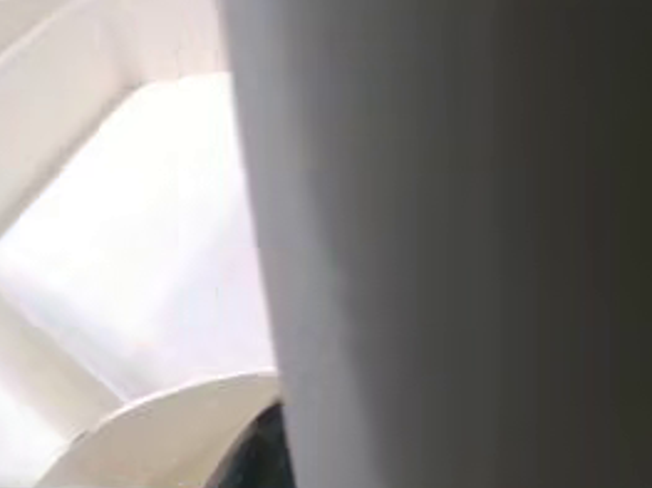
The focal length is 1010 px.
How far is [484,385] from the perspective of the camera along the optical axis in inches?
1.96

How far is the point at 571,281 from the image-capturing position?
45 millimetres

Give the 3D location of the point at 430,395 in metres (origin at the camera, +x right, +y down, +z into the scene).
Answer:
(0.005, 0.008, 0.052)

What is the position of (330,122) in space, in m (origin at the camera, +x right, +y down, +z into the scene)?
(0.000, -0.006, 0.049)

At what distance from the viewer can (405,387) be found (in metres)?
0.05

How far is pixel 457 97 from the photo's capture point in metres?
0.04

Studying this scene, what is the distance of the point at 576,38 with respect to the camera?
0.133 feet

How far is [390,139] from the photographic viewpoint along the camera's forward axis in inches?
1.84

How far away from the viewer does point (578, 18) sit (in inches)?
1.59

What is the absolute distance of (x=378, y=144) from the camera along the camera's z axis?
47 mm

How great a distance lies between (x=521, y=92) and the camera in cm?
4.2

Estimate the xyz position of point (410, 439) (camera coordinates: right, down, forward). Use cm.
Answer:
(0.5, 1.0, 5.4)
